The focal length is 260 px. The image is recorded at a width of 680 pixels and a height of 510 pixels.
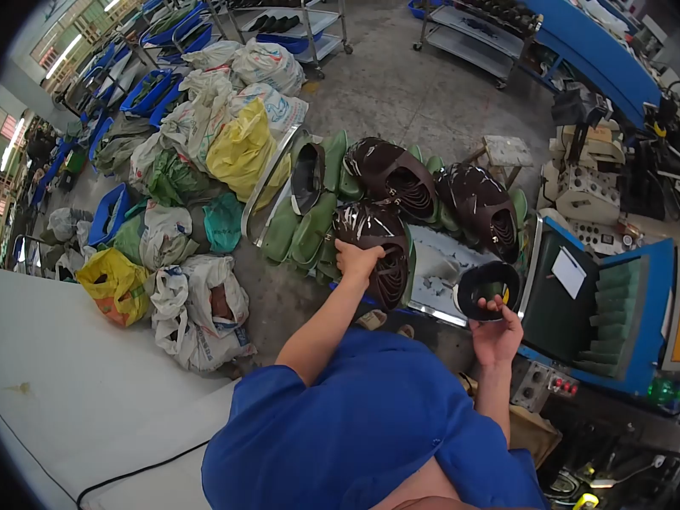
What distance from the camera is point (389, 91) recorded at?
6.349ft

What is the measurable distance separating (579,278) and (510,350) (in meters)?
0.903

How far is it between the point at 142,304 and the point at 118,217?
824 millimetres

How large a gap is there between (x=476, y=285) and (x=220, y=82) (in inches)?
62.34

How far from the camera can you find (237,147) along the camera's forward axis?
3.934ft

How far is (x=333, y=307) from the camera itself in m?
0.515

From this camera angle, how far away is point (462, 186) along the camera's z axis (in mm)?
670

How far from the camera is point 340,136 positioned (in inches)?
33.21

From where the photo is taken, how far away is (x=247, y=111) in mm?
1223

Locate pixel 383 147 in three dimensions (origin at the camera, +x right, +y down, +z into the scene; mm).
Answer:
(120, -308, 695)

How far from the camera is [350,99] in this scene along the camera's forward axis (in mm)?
1941

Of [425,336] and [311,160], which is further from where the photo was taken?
[425,336]

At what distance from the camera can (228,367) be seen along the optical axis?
4.930ft

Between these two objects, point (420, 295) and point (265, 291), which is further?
point (265, 291)

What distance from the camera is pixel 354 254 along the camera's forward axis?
604mm

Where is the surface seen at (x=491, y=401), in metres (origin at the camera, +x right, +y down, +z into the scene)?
(0.287, 0.284, 0.383)

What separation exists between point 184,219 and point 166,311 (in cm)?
75.4

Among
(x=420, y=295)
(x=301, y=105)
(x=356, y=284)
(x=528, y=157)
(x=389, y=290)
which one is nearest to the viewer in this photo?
(x=356, y=284)

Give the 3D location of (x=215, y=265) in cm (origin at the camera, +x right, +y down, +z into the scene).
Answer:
(-72.7, 6.1, 140.5)

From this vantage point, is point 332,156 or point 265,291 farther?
point 265,291

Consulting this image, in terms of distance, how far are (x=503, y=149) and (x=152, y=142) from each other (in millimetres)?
2395

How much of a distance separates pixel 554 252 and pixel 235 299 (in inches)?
66.01

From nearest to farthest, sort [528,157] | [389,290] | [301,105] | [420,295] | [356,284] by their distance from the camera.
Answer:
[356,284] < [389,290] < [420,295] < [528,157] < [301,105]
